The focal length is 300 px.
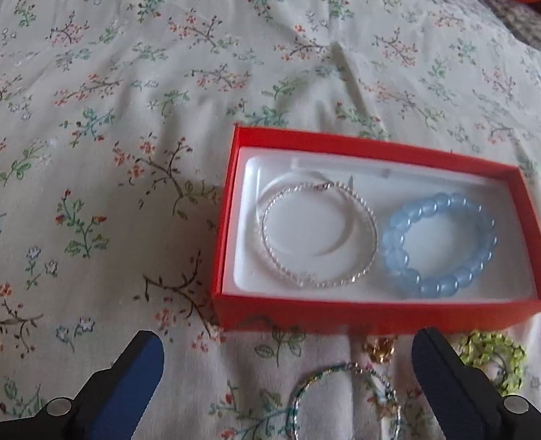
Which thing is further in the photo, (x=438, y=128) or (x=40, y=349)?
(x=438, y=128)

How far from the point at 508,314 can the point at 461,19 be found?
1.351 ft

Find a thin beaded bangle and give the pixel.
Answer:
[344,416]

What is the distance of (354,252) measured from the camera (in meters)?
0.175

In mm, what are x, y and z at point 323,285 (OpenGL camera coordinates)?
(25, -31, -164)

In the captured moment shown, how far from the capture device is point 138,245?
7.65 inches

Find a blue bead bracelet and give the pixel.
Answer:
(440, 239)

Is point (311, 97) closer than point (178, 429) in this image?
No

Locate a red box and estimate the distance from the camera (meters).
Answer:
(384, 316), 0.149 meters

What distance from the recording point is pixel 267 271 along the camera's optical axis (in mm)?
165

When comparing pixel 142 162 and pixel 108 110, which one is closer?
pixel 142 162

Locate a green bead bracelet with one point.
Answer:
(492, 356)

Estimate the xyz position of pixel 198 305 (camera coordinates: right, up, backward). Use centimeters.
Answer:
(-3.9, -4.6, -18.4)

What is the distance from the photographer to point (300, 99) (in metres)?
0.276

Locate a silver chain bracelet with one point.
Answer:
[317, 235]

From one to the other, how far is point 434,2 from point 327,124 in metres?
0.313

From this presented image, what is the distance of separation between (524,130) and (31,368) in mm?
476

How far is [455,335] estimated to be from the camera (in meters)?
0.186

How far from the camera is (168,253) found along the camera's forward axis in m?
0.194

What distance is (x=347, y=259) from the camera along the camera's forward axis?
0.566ft

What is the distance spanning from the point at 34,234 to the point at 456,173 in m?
0.268

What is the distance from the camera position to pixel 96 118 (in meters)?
0.241
